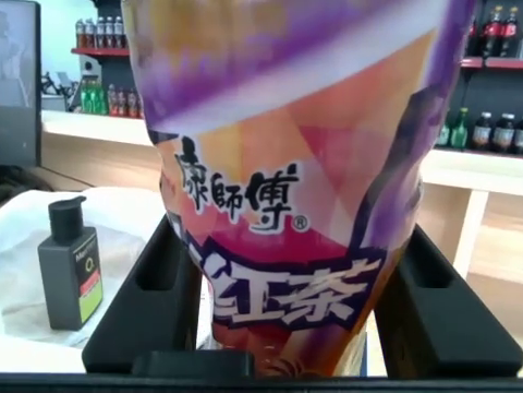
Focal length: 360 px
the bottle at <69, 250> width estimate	0.063 meters.
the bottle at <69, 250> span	0.137 meters.
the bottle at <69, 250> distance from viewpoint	0.358 meters.
